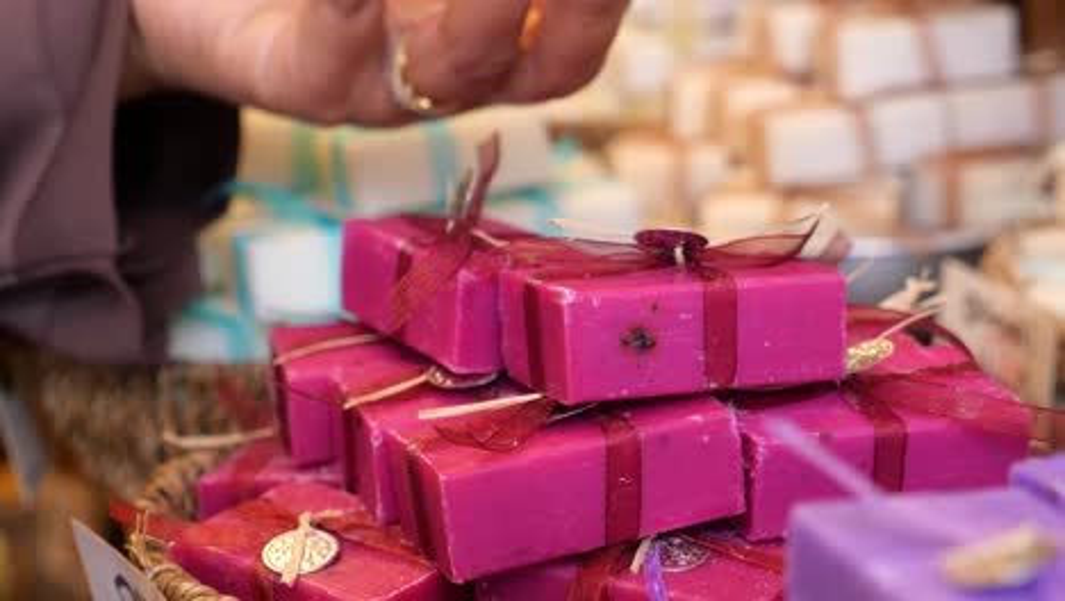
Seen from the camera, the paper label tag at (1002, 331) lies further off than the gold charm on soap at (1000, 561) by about 29 cm.
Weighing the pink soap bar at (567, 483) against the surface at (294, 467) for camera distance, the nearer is the pink soap bar at (567, 483).
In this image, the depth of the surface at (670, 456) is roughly 51 cm.
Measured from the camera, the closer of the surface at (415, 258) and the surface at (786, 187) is the surface at (415, 258).
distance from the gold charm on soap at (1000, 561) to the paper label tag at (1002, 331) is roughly 30 cm
